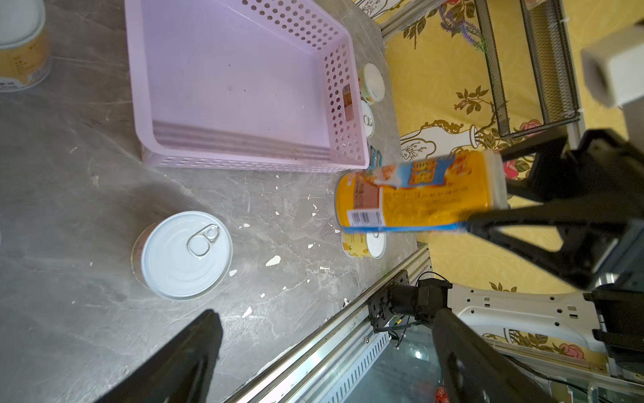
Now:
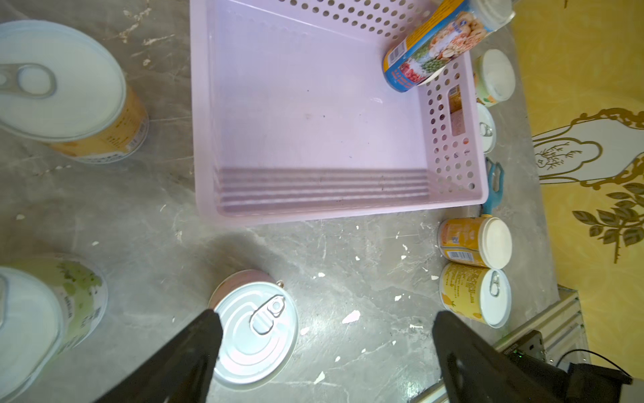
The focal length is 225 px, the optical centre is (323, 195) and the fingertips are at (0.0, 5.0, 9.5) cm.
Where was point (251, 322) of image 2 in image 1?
[189, 245]
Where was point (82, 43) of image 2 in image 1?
out of view
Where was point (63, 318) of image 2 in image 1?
out of view
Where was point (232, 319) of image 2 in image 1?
[170, 242]
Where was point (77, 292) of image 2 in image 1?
out of view
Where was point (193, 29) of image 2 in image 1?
out of view
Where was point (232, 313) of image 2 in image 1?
[169, 237]
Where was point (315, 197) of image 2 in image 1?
[239, 151]
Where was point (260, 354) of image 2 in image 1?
[197, 272]
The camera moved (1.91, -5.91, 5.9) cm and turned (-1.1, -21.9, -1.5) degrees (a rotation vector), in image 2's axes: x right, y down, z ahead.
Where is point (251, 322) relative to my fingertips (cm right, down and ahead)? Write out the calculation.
In image 1: (189, 245)
Lens distortion: small
With the camera's turn undone = (189, 245) rotated by (1.1, 21.9, 1.5) degrees = (287, 232)
Parallax in y = 232 - 322 = -90 px
Pixels from centre = 232 - 195 = 37 px
Depth = (focal length · move down - pixels from centre · move ahead) / parallax = (225 · (-5.91) - 37 · 5.9) / (-90) = (-1329.75 - 218.3) / (-90) = -1548.05 / (-90) = 17.2 cm
Right of the camera ≈ -5.5 cm
Down from the camera ≈ 9.1 cm
From the fingertips = (right, down, depth) - fingertips = (-5.5, 9.1, 17.2) - (0.0, 5.0, 9.5) = (-5.5, 4.1, 7.7) cm
Is that point where the fingertips would close? no
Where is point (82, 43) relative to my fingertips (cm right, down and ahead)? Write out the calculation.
In image 1: out of view, so can't triangulate
Depth by eye ≈ 15.4 cm
Right of the camera ≈ -16.6 cm
Down from the camera ≈ -9.8 cm
From the fingertips = (right, down, depth) - fingertips = (-16.6, -9.8, 15.4) - (0.0, 5.0, 9.5) = (-16.6, -14.8, 5.9) cm
Is that point where the fingertips would close? no
